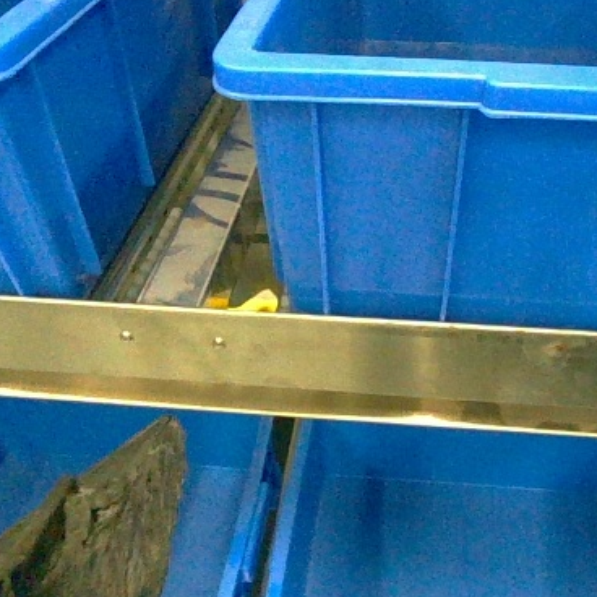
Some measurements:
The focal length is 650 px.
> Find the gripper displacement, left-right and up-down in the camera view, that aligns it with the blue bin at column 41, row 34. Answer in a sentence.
To face the blue bin at column 41, row 34 head-on, the hand should translate 18.0 centimeters left and 2.4 centimeters up.
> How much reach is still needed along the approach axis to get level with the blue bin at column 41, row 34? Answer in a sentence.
The remaining forward travel before the fingers are even with the blue bin at column 41, row 34 is 26.6 centimeters.
